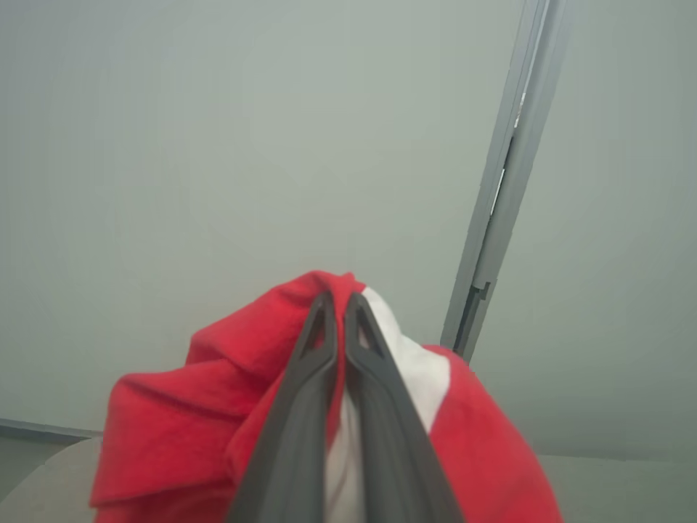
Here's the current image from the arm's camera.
The depth of the surface at (525, 367) is 27 inches.
The distance between the lens and the surface at (112, 96) is 20 inches.
Measured from the camera, the surface at (38, 245) is 23 inches away.
The distance from the camera to the surface at (229, 248) comes out to 23 inches.
Comparing the surface at (86, 426) and the surface at (449, 218), the more distant object is the surface at (86, 426).
